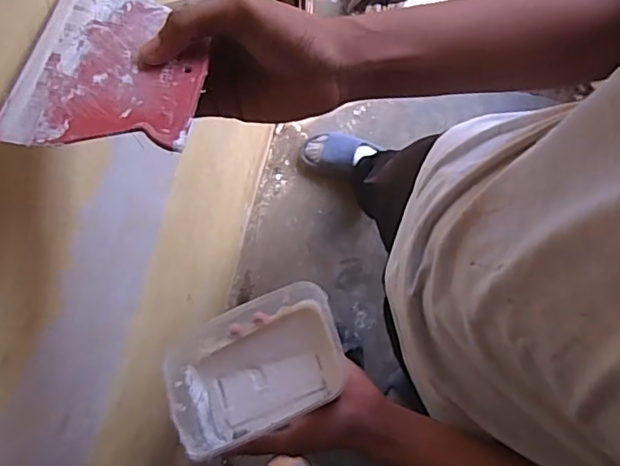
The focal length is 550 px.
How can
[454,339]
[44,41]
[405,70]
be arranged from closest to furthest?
1. [44,41]
2. [405,70]
3. [454,339]

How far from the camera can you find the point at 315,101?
13.60 inches

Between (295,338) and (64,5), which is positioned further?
(295,338)

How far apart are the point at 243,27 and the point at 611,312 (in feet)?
0.82

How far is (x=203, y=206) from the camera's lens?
915 mm

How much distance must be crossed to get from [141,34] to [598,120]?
26.6 cm

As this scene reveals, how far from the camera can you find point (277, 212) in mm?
1455

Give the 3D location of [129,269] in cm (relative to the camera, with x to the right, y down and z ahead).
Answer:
(-20.3, 4.0, 61.2)

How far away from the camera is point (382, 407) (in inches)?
19.73

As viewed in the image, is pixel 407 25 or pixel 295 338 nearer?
pixel 407 25

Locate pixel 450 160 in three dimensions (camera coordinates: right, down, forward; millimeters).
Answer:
(133, -69, 520)

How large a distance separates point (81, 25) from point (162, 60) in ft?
0.20

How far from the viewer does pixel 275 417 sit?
0.52m

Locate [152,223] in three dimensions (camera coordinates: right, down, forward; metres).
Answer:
(-0.186, -0.011, 0.642)

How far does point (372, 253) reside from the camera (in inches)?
55.18

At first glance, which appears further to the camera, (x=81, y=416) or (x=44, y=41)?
(x=81, y=416)

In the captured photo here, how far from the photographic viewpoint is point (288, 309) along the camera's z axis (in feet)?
1.79

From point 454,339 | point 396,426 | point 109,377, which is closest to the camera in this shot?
point 454,339

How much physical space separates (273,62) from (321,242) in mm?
1089

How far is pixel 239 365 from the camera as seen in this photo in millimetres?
556

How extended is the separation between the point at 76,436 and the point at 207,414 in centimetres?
15.1

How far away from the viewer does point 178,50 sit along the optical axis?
30.1cm

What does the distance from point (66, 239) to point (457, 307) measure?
0.32m
